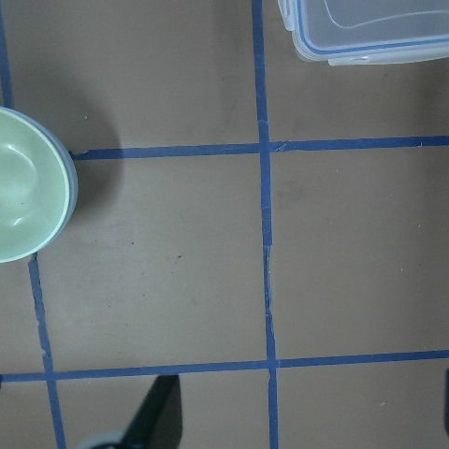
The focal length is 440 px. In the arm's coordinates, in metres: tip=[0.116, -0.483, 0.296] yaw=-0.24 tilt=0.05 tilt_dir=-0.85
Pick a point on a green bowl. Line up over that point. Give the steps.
Green bowl: at (27, 186)
Spot straight below the gripper: (277, 239)
Offset right in the image ≈ -0.244 m
Offset up in the image ≈ 0.064 m
Image right, in the arm's axes = (cos(yaw), sin(yaw)) = (cos(-0.24), sin(-0.24)) = (0.971, -0.238)
Image up, in the arm's axes = (-sin(yaw), cos(yaw)) = (0.238, 0.971)
Move = offset right · image right + offset up · image up = -0.244 · (0.971, -0.238) + 0.064 · (0.238, 0.971) = (-0.222, 0.120) m
New position = tip + move = (0.116, -0.483) + (-0.222, 0.120) = (-0.106, -0.363) m
Distance to move = √((-0.222)² + 0.120²) = 0.252 m
Lined up before the move (within 0.02 m)? 0.252 ≥ 0.02, so no
